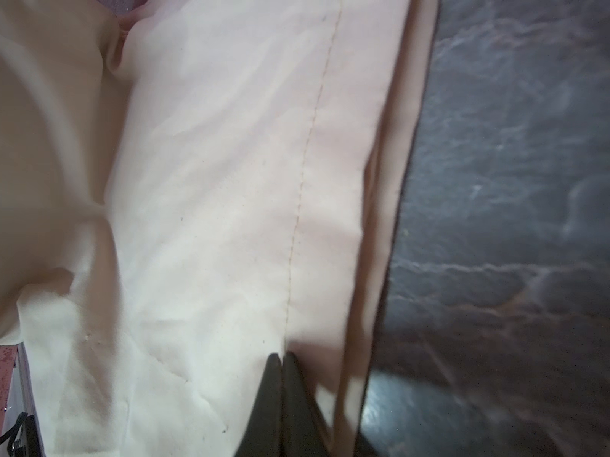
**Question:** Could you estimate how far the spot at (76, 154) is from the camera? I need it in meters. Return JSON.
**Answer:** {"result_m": 0.189}

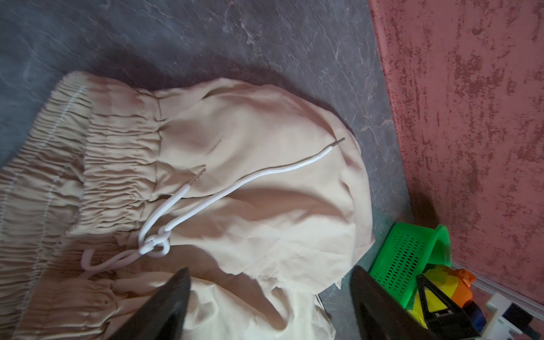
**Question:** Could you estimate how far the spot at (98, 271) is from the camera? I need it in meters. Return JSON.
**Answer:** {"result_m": 0.149}

